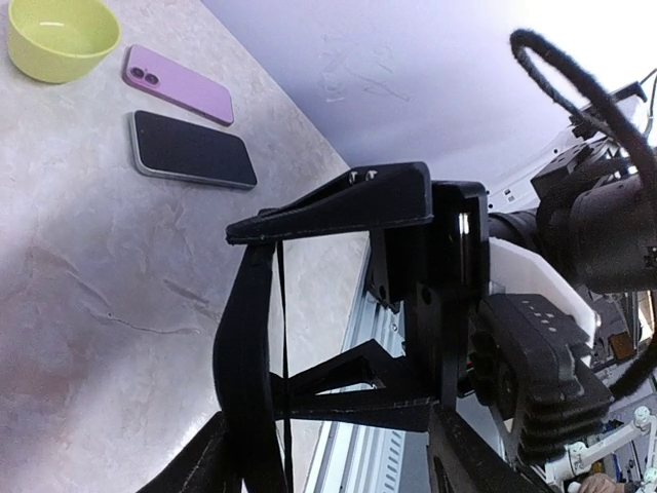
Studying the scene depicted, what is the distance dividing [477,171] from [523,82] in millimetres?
197

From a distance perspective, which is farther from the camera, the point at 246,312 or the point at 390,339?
the point at 390,339

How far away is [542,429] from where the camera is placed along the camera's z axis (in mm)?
78

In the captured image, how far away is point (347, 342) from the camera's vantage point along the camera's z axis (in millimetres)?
389

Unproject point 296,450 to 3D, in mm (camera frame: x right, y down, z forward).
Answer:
(-27, 166, 264)

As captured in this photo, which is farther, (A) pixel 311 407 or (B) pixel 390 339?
(B) pixel 390 339

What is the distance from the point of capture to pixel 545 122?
0.573 m

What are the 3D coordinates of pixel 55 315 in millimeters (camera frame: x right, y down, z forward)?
(-166, 42, 174)

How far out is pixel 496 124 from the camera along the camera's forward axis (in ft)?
1.974

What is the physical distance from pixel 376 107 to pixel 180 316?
0.535m

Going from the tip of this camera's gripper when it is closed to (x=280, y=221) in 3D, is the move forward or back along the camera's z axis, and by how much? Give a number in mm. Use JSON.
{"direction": "forward", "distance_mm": 37}

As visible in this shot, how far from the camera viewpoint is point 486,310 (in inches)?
4.81

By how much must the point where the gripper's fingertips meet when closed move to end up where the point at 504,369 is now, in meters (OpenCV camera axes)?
(0.054, -0.012, 0.007)

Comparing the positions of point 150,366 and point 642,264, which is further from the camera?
point 150,366

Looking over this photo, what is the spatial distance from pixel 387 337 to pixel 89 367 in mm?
354

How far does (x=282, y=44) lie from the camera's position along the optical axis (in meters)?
0.599

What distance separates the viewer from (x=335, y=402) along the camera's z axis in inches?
5.89

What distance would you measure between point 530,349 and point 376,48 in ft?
2.022

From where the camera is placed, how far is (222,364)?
0.077 metres

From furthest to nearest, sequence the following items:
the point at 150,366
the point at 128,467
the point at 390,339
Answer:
1. the point at 390,339
2. the point at 150,366
3. the point at 128,467

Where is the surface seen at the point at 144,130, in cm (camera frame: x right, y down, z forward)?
(-16.5, -10.3, 28.4)

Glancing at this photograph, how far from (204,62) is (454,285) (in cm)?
45.1

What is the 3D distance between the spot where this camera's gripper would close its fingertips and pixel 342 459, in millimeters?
248

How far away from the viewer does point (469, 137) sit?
628 millimetres

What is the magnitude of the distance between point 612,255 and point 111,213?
12.27 inches

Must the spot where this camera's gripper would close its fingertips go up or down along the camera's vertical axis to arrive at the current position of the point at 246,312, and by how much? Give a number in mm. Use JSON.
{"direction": "up", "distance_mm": 34}

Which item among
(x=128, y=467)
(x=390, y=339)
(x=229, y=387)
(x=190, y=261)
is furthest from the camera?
(x=390, y=339)
